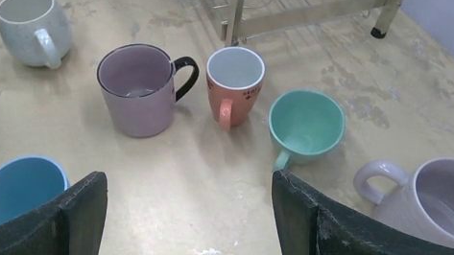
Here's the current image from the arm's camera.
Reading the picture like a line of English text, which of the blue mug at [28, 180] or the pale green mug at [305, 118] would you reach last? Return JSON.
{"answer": "the pale green mug"}
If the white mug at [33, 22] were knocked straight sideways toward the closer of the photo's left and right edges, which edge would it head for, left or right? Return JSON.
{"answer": "left"}
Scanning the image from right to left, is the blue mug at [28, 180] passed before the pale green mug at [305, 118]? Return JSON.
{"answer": "no"}
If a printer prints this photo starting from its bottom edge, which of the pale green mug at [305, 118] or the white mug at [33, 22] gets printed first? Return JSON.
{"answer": "the pale green mug"}
